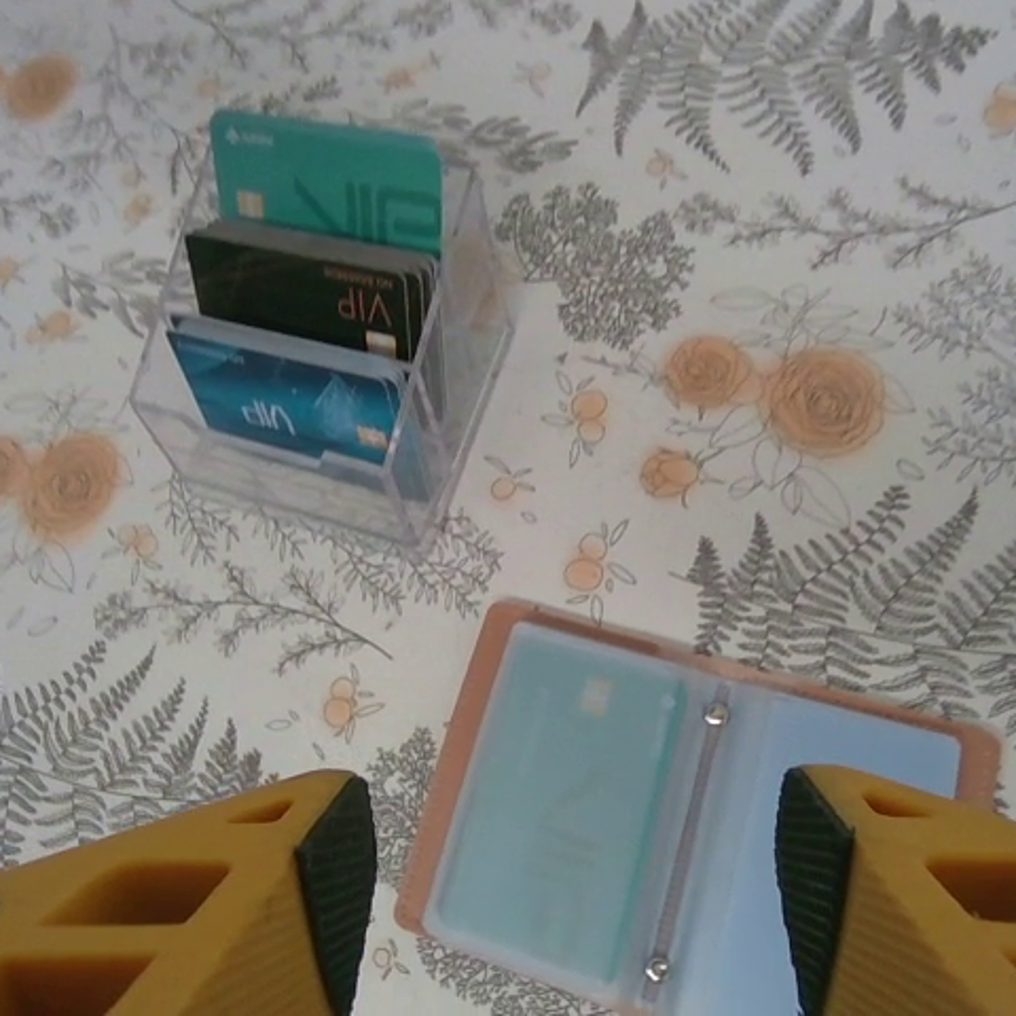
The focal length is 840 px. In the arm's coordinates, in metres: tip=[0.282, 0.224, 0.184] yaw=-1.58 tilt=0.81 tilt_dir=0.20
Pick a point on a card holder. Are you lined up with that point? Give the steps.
Card holder: pixel (595, 841)
Spot straight below the gripper: (696, 798)
Offset right in the image: about -0.030 m
Offset up in the image: about -0.011 m
Image right, in the arm's axes = (cos(yaw), sin(yaw)) = (cos(-1.58), sin(-1.58)) = (-0.009, -1.000)
Image up, in the arm's axes = (-sin(yaw), cos(yaw)) = (1.000, -0.009)
Move = offset right * image right + offset up * image up = -0.030 * (-0.009, -1.000) + (-0.011) * (1.000, -0.009) = (-0.011, 0.030) m
Goal = tip + move = (0.282, 0.224) + (-0.011, 0.030) = (0.271, 0.254) m
Length of the move = sqrt((-0.011)^2 + 0.030^2) = 0.032 m
Lined up (within 0.02 m)? 0.032 >= 0.02, so no
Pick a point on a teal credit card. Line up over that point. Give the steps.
Teal credit card: pixel (350, 180)
Spot straight below the gripper: (696, 798)
Offset right in the image: about -0.096 m
Offset up in the image: about 0.190 m
Image right, in the arm's axes = (cos(yaw), sin(yaw)) = (cos(-1.58), sin(-1.58)) = (-0.009, -1.000)
Image up, in the arm's axes = (-sin(yaw), cos(yaw)) = (1.000, -0.009)
Move = offset right * image right + offset up * image up = -0.096 * (-0.009, -1.000) + 0.190 * (1.000, -0.009) = (0.191, 0.094) m
Goal = tip + move = (0.282, 0.224) + (0.191, 0.094) = (0.473, 0.318) m
Length of the move = sqrt(0.191^2 + 0.094^2) = 0.213 m
Lined up to begin with (within 0.02 m)? 0.213 >= 0.02, so no
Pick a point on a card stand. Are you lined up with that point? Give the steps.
Card stand: pixel (392, 498)
Spot straight below the gripper: (696, 798)
Offset right in the image: about -0.087 m
Offset up in the image: about 0.090 m
Image right, in the arm's axes = (cos(yaw), sin(yaw)) = (cos(-1.58), sin(-1.58)) = (-0.009, -1.000)
Image up, in the arm's axes = (-sin(yaw), cos(yaw)) = (1.000, -0.009)
Move = offset right * image right + offset up * image up = -0.087 * (-0.009, -1.000) + 0.090 * (1.000, -0.009) = (0.091, 0.086) m
Goal = tip + move = (0.282, 0.224) + (0.091, 0.086) = (0.373, 0.310) m
Length of the move = sqrt(0.091^2 + 0.086^2) = 0.125 m
Lined up (within 0.02 m)? 0.125 >= 0.02, so no
